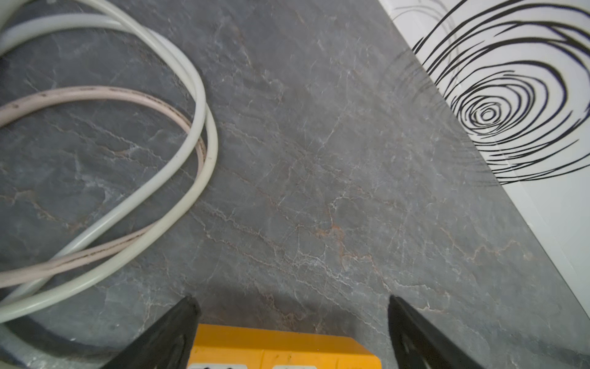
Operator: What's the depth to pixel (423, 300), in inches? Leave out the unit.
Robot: 9.3
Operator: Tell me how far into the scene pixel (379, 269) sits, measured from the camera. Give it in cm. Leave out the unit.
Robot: 21.6
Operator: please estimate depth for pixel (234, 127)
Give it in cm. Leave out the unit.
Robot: 17.5
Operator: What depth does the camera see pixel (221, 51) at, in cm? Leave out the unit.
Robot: 18.1
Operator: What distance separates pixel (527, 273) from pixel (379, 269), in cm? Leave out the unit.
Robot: 34.1
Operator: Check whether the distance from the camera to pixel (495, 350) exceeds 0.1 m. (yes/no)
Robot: Yes
